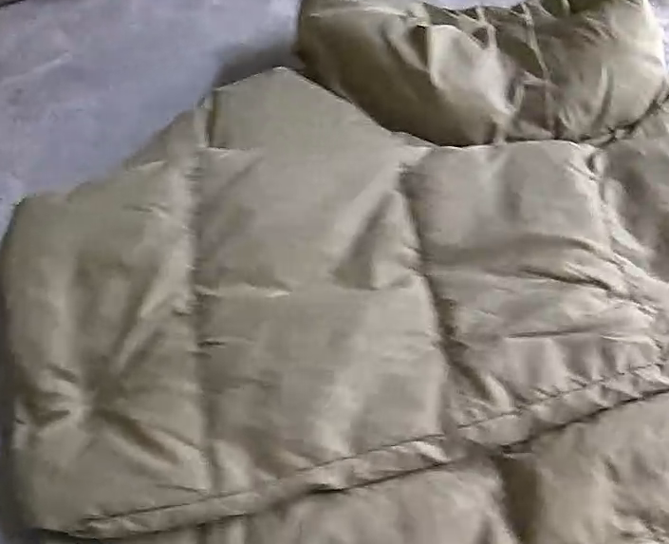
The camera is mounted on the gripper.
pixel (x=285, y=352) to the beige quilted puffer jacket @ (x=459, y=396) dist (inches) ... 2.9
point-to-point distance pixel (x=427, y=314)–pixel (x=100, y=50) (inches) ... 13.1
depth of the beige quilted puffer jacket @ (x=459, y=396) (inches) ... 8.9
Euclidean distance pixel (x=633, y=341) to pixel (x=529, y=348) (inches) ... 2.0
